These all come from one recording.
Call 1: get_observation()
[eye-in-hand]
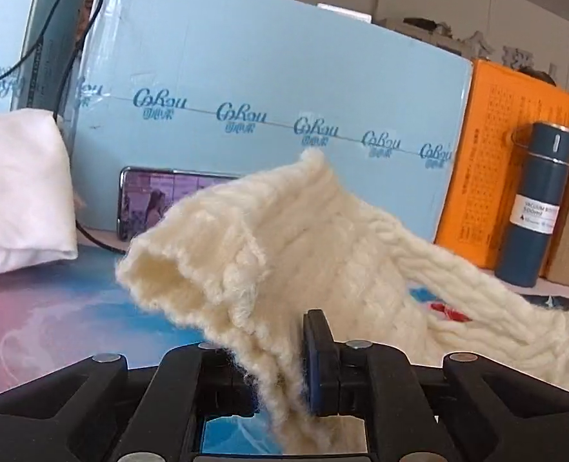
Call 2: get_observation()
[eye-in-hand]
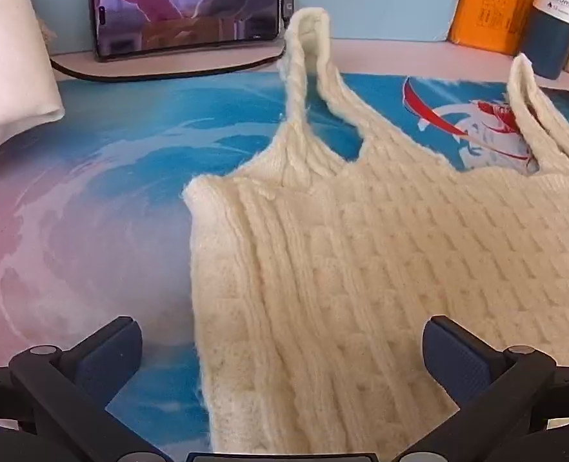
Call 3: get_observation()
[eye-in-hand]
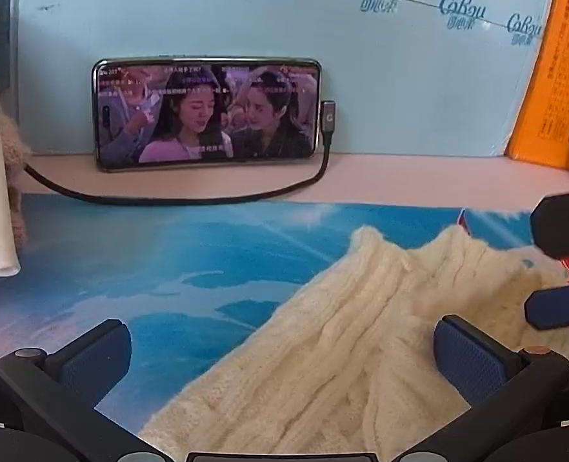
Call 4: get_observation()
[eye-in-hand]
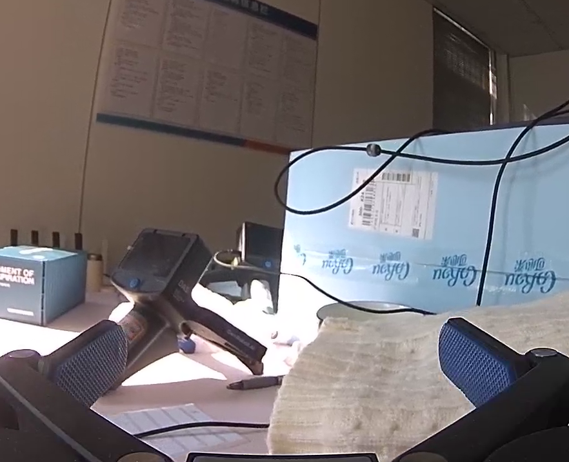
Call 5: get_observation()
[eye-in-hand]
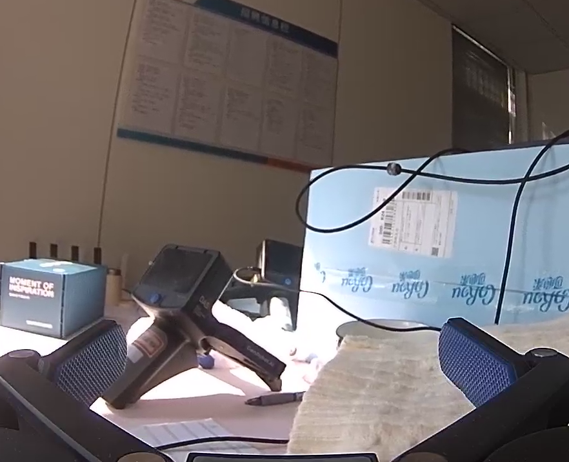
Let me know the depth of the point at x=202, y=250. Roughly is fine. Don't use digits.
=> Four hundred seventy-three millimetres
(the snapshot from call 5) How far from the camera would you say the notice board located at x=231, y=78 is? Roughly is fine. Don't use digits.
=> Two thousand one hundred ninety millimetres
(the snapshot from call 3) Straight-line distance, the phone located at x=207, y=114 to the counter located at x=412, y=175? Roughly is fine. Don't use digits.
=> One hundred seventy-nine millimetres
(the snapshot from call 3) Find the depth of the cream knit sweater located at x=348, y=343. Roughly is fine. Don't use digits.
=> One hundred seventy-seven millimetres
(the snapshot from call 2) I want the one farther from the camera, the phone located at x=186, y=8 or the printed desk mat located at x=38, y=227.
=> The phone
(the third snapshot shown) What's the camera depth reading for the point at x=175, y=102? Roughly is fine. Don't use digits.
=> Three hundred ten millimetres
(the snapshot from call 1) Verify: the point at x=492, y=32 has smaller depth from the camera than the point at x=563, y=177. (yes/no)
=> No
